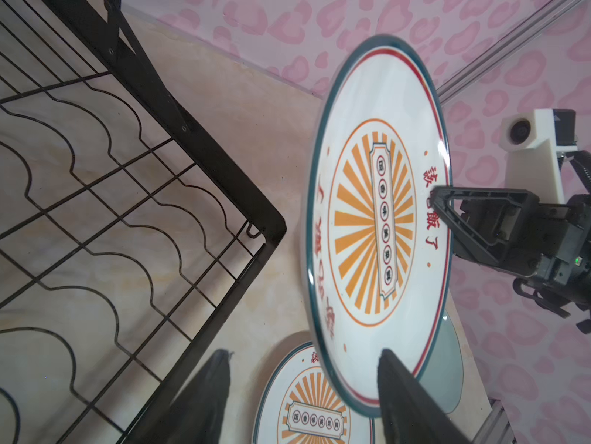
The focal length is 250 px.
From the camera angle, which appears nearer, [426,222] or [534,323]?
[426,222]

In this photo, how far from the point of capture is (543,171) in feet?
0.71

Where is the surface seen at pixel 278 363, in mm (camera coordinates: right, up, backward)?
(-21, -160, -301)

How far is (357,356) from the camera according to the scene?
0.13m

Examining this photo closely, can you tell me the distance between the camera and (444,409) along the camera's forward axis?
0.42 metres

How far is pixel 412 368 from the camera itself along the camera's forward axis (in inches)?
6.58

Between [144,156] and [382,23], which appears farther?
[382,23]

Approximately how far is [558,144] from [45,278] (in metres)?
0.44

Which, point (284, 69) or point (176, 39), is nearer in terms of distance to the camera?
point (176, 39)

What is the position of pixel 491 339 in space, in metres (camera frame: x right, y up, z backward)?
(0.490, -0.273, -0.606)

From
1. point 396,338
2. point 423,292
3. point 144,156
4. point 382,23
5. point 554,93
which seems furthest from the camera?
point 554,93

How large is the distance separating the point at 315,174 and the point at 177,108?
23.3 cm

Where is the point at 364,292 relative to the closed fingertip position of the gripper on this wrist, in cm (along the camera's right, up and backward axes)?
(3.9, 1.2, -5.2)

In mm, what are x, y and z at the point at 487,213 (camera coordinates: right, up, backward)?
(176, 7, -222)

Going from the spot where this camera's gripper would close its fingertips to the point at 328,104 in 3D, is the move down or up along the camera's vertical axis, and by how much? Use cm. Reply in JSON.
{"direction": "up", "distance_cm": 9.3}

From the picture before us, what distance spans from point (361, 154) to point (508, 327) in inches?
27.82

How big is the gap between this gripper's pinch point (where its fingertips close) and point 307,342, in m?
0.26

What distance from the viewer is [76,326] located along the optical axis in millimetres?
196

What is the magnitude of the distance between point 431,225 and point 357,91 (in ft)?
0.47

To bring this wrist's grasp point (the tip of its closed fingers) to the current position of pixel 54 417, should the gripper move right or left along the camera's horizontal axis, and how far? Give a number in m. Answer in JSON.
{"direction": "left", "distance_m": 0.168}

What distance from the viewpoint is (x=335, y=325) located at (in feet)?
0.39

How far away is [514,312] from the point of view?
574 millimetres

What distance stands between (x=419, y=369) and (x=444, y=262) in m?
0.09

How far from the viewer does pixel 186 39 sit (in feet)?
1.30

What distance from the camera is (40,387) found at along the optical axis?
6.92 inches

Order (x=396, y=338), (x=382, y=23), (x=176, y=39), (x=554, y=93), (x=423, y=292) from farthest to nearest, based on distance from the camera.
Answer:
(x=554, y=93)
(x=382, y=23)
(x=176, y=39)
(x=423, y=292)
(x=396, y=338)

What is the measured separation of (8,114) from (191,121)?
0.14 metres
